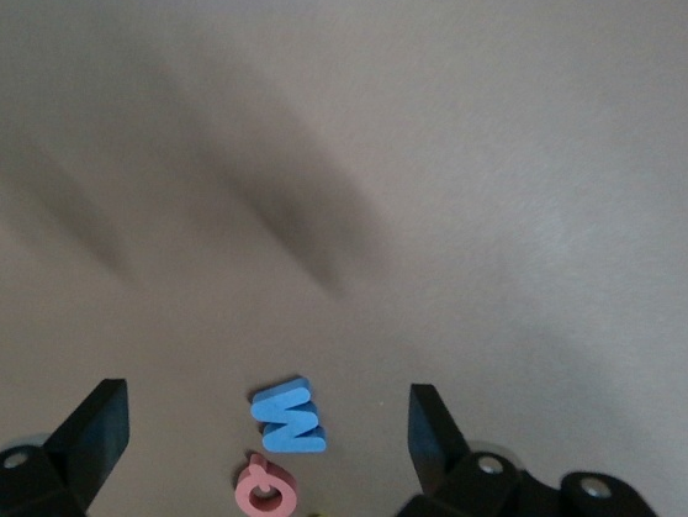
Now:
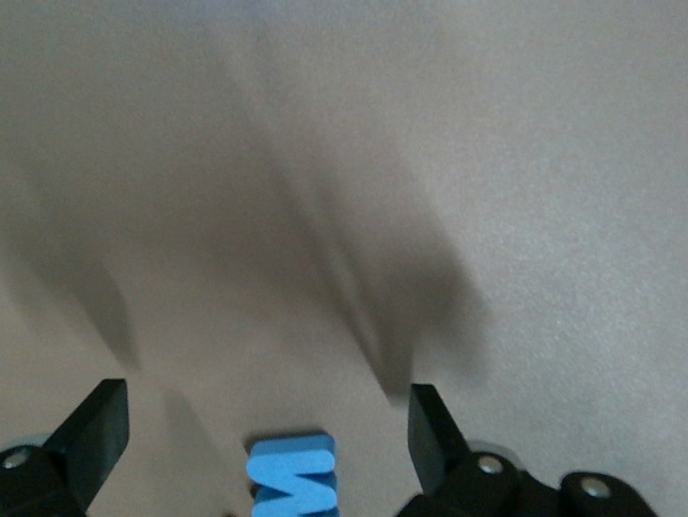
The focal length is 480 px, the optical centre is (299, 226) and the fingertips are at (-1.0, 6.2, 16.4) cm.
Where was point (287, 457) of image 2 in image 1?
[278, 398]
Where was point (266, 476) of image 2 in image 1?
[267, 416]
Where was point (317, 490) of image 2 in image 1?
[304, 416]
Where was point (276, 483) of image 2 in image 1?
[274, 418]
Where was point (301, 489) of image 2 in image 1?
[293, 418]
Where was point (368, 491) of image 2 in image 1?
[341, 411]
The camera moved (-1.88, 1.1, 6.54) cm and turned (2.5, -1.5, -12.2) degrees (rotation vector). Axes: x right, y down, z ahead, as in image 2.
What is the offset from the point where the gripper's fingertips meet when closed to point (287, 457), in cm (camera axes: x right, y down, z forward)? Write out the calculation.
In image 1: (278, 398)
Lens distortion: small
Without the rotation = (278, 398) rotated by (-2.5, 1.5, 12.2) degrees = (252, 414)
Parallax in y = 414 - 457 = -43 px
Pixels from centre = 414 - 226 = 188 px
Depth = (focal length × move down - pixels from centre × move ahead) / parallax = (480 × 1.1 - 188 × 6.54) / (-43) = (528 - 1229.52) / (-43) = -701.52 / (-43) = 16.3 cm
Right of the camera = (x - centre x) × depth / focal length = (287 - 299) × 16.3 / 480 = -0.4 cm
Down from the camera = (y - centre y) × depth / focal length = (457 - 226) × 16.3 / 480 = 7.8 cm
Offset = (right, down, depth) - fingertips = (-0.4, 7.8, 16.3) - (-1.0, 6.2, 16.4) = (0.6, 1.6, -0.1) cm
Between the fingers? maybe
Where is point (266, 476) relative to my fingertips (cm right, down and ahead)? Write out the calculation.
In image 1: (267, 416)
Lens distortion: small
Without the rotation = (267, 416) rotated by (-2.5, 1.5, 12.2) degrees = (237, 430)
Parallax in y = 430 - 476 = -46 px
Pixels from centre = 430 - 226 = 204 px
Depth = (focal length × move down - pixels from centre × move ahead) / parallax = (480 × 1.1 - 204 × 6.54) / (-46) = (528 - 1334.16) / (-46) = -806.16 / (-46) = 17.5 cm
Right of the camera = (x - centre x) × depth / focal length = (266 - 299) × 17.5 / 480 = -1.2 cm
Down from the camera = (y - centre y) × depth / focal length = (476 - 226) × 17.5 / 480 = 9.1 cm
Offset = (right, down, depth) - fingertips = (-1.2, 9.1, 17.5) - (-1.0, 6.2, 16.4) = (-0.2, 2.9, 1.1) cm
Between the fingers? no
